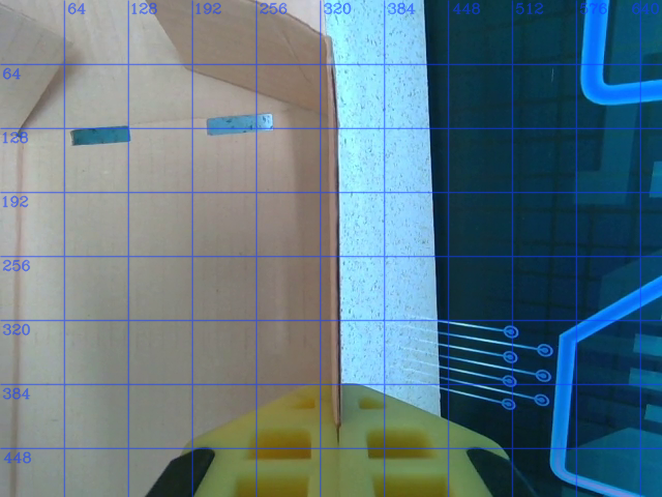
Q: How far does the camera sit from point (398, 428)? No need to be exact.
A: Approximately 7 centimetres
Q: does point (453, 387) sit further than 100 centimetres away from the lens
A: No
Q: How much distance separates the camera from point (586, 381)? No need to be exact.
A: Approximately 47 centimetres
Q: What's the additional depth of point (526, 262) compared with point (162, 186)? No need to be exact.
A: Approximately 35 centimetres
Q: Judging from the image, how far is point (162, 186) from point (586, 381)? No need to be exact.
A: Approximately 53 centimetres
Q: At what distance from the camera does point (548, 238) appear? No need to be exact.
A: Approximately 44 centimetres
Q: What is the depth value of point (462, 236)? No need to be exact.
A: Approximately 49 centimetres
